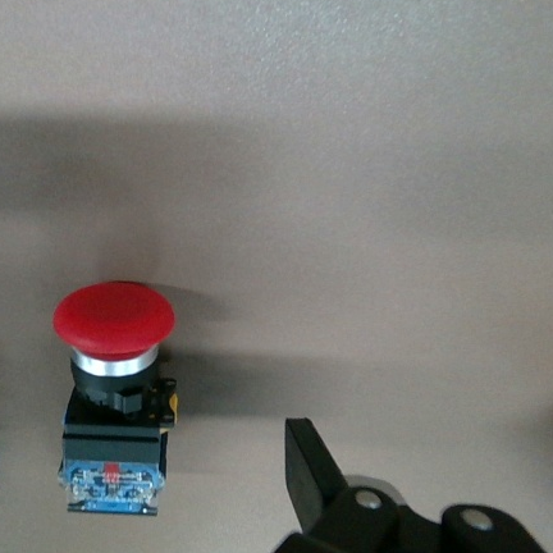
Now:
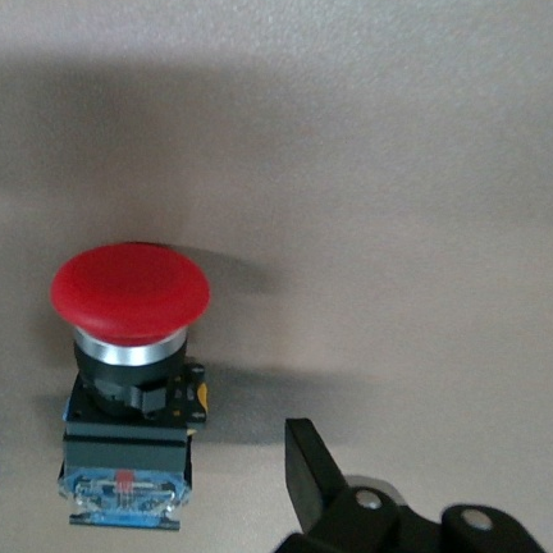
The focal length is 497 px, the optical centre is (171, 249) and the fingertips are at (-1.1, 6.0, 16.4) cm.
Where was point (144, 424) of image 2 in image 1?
[125, 424]
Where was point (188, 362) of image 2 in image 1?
[162, 377]
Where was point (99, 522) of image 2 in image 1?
[91, 509]
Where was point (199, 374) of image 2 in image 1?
[171, 386]
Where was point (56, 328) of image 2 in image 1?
[57, 350]
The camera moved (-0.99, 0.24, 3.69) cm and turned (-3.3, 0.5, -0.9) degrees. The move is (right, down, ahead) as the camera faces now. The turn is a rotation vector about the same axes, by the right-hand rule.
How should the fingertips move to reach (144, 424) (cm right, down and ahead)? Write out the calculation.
In image 1: (125, 424)
Lens distortion: small
Without the rotation = (125, 424) rotated by (3.3, -0.5, 0.9) degrees = (119, 392)
Parallax in y = 392 - 424 = -32 px
Pixels from centre = 392 - 249 = 143 px
Depth = (focal length · move down - pixels from centre · move ahead) / parallax = (497 · 0.24 - 143 · 3.69) / (-32) = (119.28 - 527.67) / (-32) = -408.39 / (-32) = 12.8 cm
Right of the camera = (x - centre x) · depth / focal length = (144 - 171) · 12.8 / 497 = -0.7 cm
Down from the camera = (y - centre y) · depth / focal length = (424 - 249) · 12.8 / 497 = 4.5 cm
From the fingertips = (right, down, depth) - fingertips = (-0.7, 4.5, 12.8) - (-1.1, 6.0, 16.4) = (0.4, -1.5, -3.6) cm
Between the fingers? no
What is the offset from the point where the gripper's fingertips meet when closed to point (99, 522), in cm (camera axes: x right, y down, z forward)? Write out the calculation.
In image 1: (91, 509)
Lens distortion: small
Without the rotation = (91, 509) rotated by (3.3, -0.5, 0.9) degrees = (85, 473)
Parallax in y = 473 - 522 = -49 px
Pixels from centre = 473 - 249 = 224 px
Depth = (focal length · move down - pixels from centre · move ahead) / parallax = (497 · 0.24 - 224 · 3.69) / (-49) = (119.28 - 826.56) / (-49) = -707.28 / (-49) = 14.4 cm
Right of the camera = (x - centre x) · depth / focal length = (99 - 171) · 14.4 / 497 = -2.1 cm
Down from the camera = (y - centre y) · depth / focal length = (522 - 249) · 14.4 / 497 = 7.9 cm
From the fingertips = (right, down, depth) - fingertips = (-2.1, 7.9, 14.4) - (-1.1, 6.0, 16.4) = (-1.0, 1.9, -2.0) cm
Between the fingers? maybe
